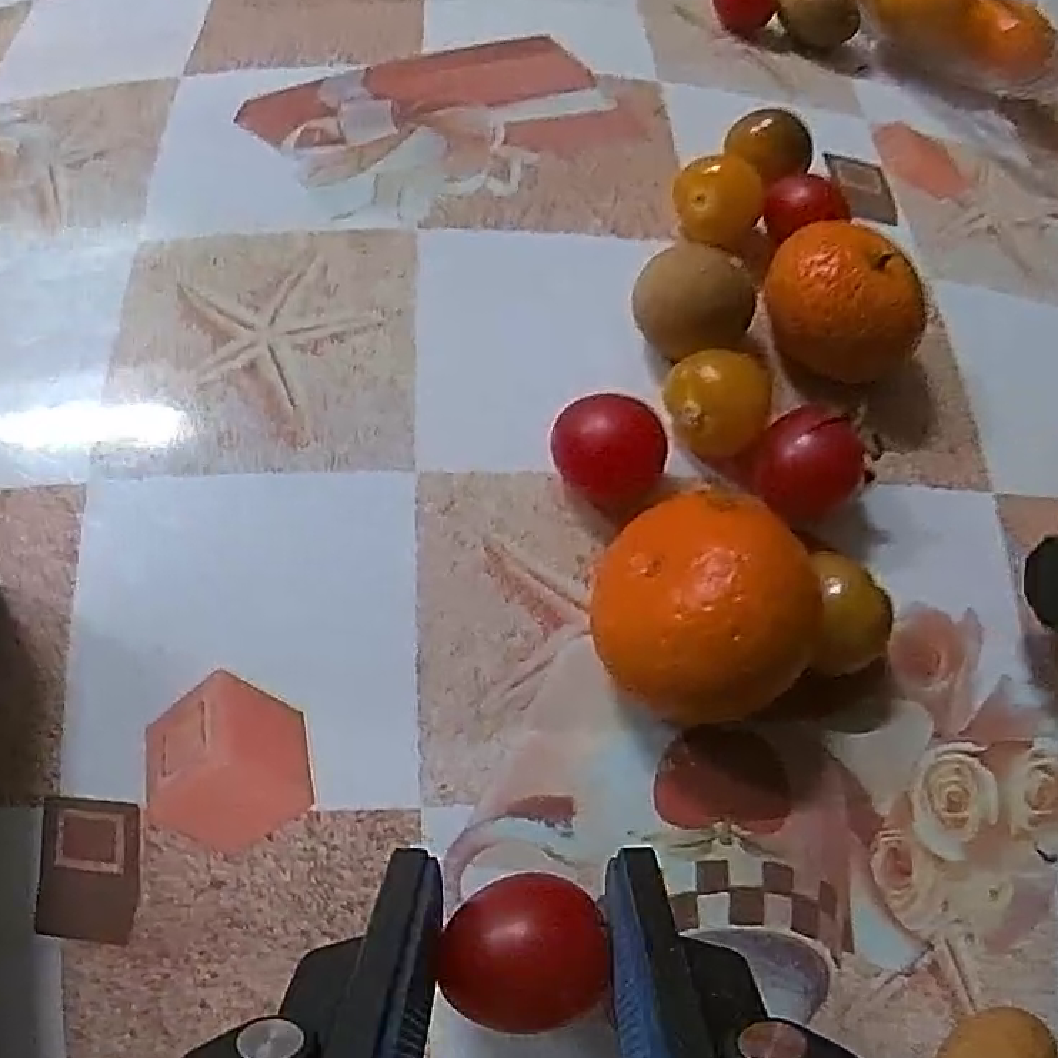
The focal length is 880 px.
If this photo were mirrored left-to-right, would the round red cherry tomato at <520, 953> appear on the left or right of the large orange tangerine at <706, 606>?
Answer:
right
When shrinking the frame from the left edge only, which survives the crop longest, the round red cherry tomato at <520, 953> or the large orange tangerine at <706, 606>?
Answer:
the large orange tangerine
